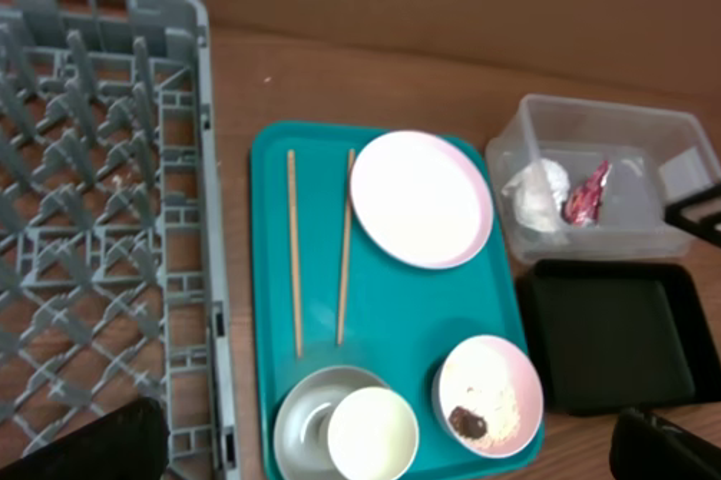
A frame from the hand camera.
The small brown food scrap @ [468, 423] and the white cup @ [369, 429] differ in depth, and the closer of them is the white cup.
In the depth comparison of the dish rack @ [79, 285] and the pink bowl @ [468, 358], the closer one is the dish rack.
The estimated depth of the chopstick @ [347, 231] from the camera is 533 mm.
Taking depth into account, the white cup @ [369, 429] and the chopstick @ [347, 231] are 232 mm apart.
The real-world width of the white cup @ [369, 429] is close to 75 mm.
